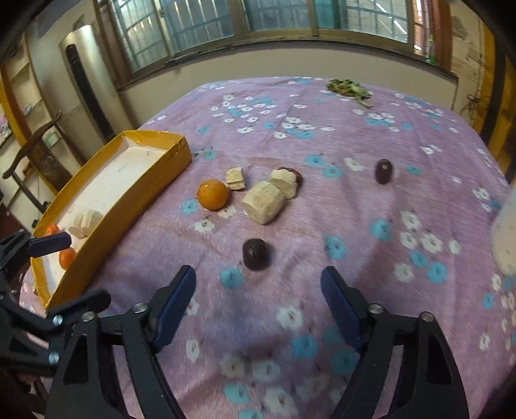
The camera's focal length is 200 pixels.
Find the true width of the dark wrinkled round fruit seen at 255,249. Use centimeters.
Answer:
Around 2.0 cm across.
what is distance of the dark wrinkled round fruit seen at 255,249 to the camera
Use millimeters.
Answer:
Roughly 151 mm from the viewpoint.
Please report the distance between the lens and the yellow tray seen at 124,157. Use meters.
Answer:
0.333 m.
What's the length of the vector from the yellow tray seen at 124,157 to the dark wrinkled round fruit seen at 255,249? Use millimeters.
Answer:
roughly 358 mm
